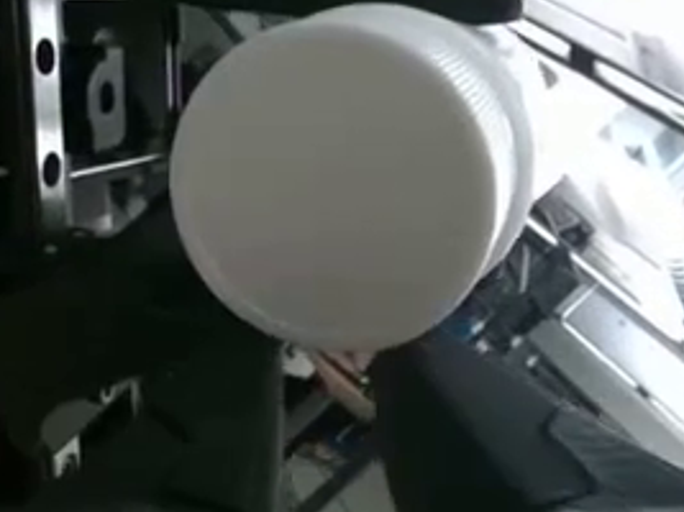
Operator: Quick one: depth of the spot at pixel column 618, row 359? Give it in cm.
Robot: approx. 476.5 centimeters
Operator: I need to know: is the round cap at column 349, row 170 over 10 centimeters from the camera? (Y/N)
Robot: N
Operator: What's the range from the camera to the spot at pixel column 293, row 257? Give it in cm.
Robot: approx. 8.4 centimeters
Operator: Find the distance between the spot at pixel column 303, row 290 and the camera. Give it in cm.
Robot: approx. 8.5 centimeters
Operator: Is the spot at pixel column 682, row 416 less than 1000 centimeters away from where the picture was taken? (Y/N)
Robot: Y
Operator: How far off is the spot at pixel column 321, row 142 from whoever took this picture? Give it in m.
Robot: approx. 0.082 meters
